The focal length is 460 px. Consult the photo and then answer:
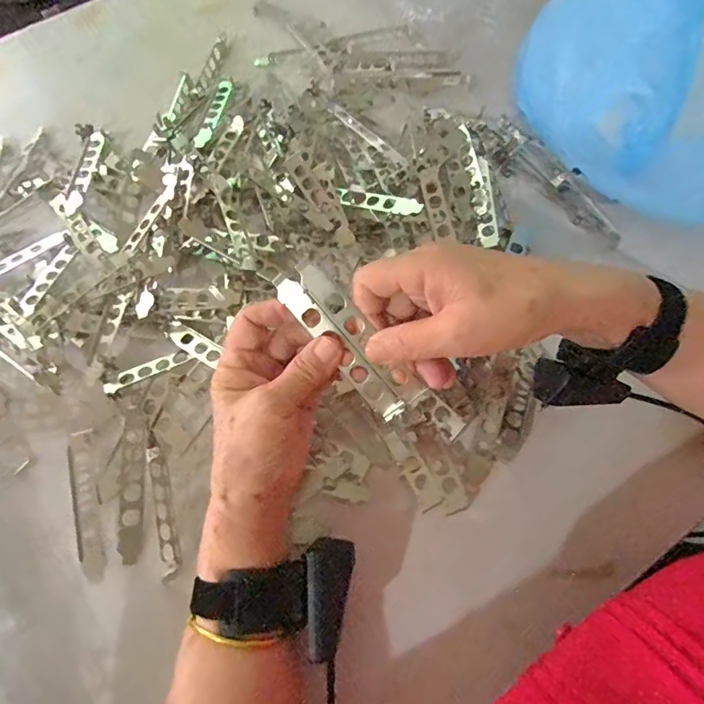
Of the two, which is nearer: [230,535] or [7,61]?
[230,535]

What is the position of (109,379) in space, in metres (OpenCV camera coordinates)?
(-0.216, 0.024, 0.411)

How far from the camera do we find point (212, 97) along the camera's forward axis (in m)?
0.537

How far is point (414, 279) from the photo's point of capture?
0.277m

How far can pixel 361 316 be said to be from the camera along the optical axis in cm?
30.7

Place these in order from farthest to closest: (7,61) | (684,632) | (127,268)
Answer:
1. (7,61)
2. (127,268)
3. (684,632)

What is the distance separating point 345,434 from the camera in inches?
15.24

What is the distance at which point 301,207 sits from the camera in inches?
18.17

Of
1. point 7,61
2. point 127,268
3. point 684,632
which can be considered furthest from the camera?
point 7,61

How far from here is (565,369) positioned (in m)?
0.334

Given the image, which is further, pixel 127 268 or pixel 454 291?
pixel 127 268

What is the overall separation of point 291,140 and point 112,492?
391 mm

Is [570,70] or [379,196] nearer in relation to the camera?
[379,196]

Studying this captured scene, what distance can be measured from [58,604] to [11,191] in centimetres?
43.1

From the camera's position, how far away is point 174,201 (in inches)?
18.37

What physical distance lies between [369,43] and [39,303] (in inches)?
19.15

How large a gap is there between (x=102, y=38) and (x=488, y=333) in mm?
671

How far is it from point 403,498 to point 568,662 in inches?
6.12

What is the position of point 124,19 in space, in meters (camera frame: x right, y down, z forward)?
(-0.306, -0.449, 0.623)

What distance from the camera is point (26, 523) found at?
1.215ft

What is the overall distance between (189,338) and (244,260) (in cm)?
9.1

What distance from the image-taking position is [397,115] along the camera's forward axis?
0.546m

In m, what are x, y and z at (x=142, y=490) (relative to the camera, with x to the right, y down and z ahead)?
(-0.171, 0.113, 0.378)
